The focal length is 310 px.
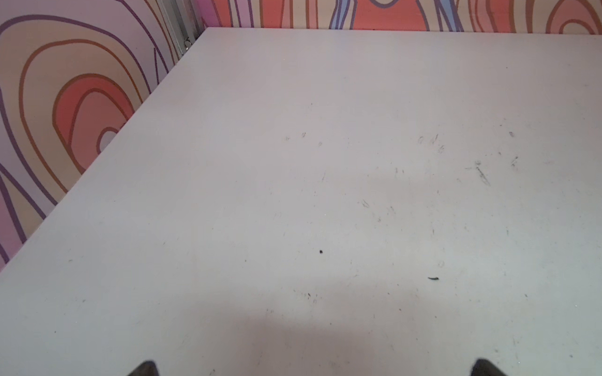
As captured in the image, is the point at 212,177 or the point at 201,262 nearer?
the point at 201,262

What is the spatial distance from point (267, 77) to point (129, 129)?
5.50 inches

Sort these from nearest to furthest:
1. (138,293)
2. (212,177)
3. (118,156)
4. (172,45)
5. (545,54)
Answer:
(138,293), (212,177), (118,156), (545,54), (172,45)

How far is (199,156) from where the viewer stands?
0.264 meters

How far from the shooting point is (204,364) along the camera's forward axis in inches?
6.32

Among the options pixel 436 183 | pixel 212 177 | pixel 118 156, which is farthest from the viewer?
pixel 118 156

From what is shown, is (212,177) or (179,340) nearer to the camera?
(179,340)

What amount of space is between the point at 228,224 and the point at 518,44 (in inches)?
13.32

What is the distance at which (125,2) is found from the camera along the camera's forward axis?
37.3 centimetres

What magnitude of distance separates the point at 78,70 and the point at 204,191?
8.09 inches

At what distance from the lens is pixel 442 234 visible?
19.2 centimetres

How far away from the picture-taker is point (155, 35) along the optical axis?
42.3 cm

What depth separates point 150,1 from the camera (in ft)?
1.343

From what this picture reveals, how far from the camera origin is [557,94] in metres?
0.268

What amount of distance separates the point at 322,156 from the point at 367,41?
0.183 metres

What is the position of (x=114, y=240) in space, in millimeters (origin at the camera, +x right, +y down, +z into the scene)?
(-126, 34, 218)

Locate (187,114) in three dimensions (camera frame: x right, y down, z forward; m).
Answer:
(-0.107, -0.065, 0.305)

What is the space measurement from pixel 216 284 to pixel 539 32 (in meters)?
0.437

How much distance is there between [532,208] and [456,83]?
14.0 centimetres

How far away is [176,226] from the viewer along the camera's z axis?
0.220 m

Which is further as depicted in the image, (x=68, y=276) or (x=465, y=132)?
(x=465, y=132)

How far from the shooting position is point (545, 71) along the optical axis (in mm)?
290

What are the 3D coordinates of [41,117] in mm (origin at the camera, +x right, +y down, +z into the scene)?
(-233, -58, 297)
